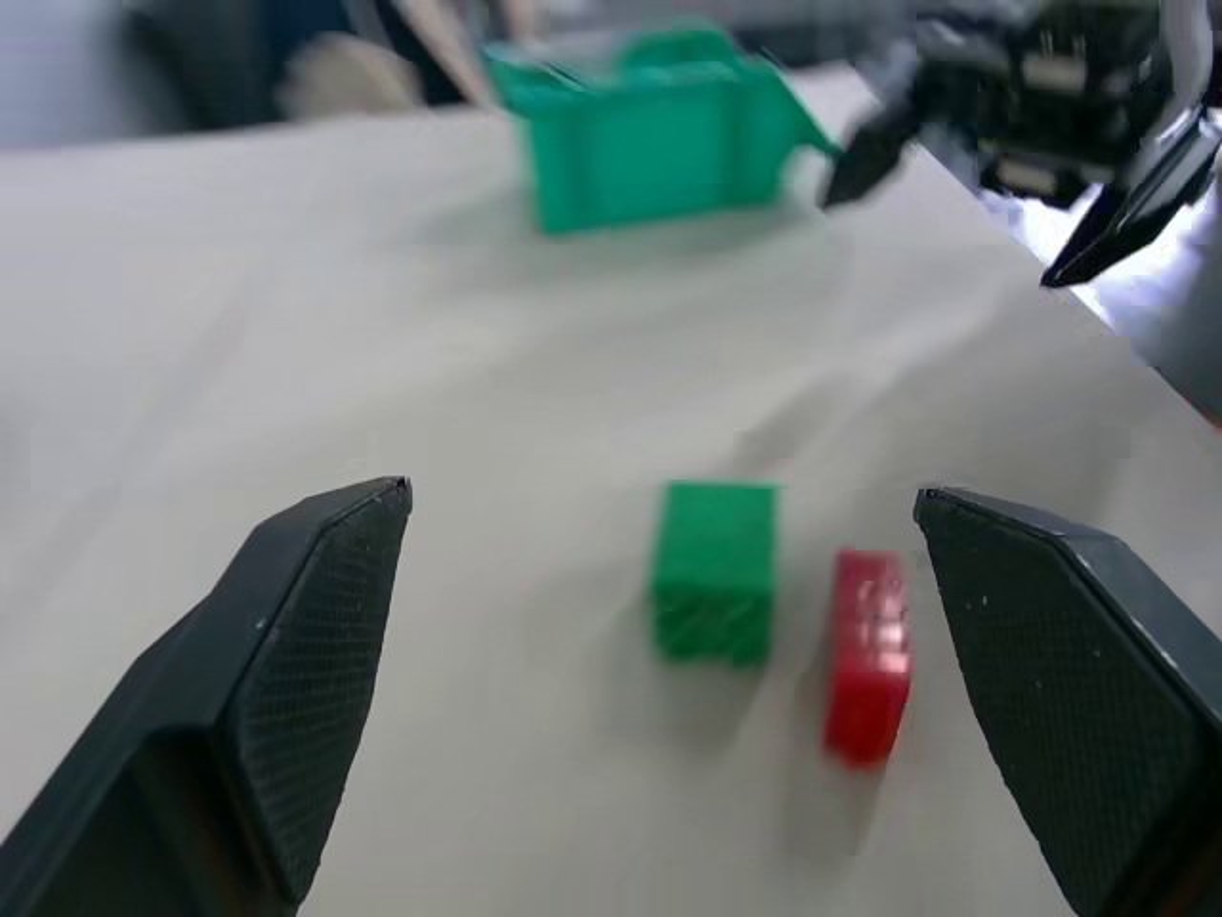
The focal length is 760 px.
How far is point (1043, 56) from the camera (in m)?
0.260
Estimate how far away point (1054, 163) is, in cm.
26.2
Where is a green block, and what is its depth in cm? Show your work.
Location: (715, 577)
Endpoints: (710, 659), (717, 483)
Apparent span = sqrt((717 - 710)^2 + (659 - 483)^2) = 176 px
True span ≈ 5.0 cm
Distance from the camera = focal length * true span / apparent span = 760 * 5.0 / 176 = 21.6 cm
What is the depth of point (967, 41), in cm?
28.0
